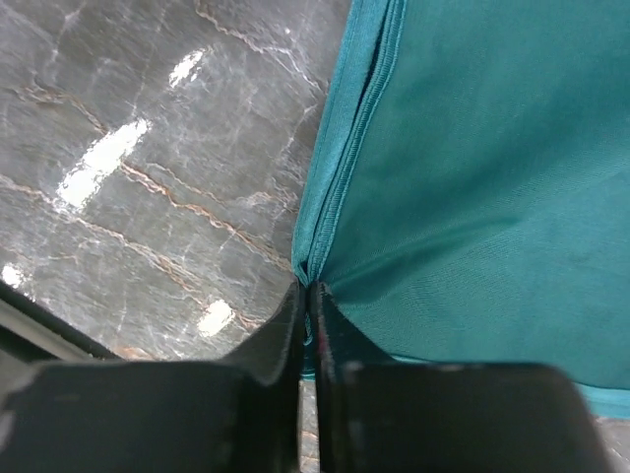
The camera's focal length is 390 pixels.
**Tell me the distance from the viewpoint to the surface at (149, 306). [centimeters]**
14.9

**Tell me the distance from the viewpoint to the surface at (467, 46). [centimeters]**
12.7

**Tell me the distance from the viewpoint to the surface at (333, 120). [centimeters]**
13.2

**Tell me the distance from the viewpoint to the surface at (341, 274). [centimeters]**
15.0

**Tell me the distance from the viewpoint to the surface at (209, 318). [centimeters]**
15.3

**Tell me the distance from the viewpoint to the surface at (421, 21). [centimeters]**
12.4

